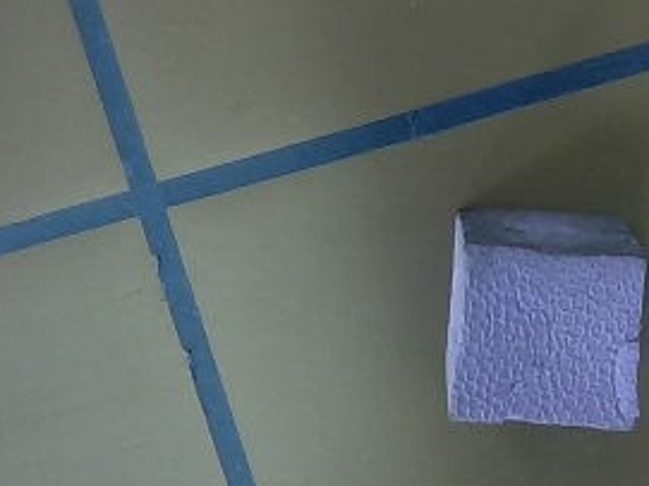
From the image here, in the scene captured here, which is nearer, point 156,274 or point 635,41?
point 635,41

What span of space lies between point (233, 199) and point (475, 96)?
93 mm

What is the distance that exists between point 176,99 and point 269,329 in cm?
8.8

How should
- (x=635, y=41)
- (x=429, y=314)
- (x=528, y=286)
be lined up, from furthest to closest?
(x=429, y=314)
(x=635, y=41)
(x=528, y=286)

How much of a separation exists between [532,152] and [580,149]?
0.017 metres

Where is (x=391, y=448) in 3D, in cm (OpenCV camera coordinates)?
(2.5, 7.6, 41.1)

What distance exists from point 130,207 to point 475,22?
138 mm

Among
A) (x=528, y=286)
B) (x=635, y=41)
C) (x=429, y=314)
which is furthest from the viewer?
(x=429, y=314)

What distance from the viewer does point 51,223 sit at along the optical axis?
1.332 ft

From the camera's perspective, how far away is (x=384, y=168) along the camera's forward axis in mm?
391

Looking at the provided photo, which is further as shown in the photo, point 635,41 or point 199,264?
point 199,264

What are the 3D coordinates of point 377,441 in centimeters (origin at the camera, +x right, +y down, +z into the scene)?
(2.0, 7.4, 41.1)

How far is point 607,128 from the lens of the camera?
14.98 inches

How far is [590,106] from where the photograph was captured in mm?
380

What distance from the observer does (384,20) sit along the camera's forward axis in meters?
0.381

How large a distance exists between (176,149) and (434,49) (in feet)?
0.319

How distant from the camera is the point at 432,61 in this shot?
0.382m

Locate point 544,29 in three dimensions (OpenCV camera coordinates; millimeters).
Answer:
(76, -74, 376)

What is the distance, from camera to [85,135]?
1.308 feet

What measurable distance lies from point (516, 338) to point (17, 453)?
199mm

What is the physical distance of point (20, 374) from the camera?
418 mm

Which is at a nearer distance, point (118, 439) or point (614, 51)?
point (614, 51)

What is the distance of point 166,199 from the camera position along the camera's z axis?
400 millimetres
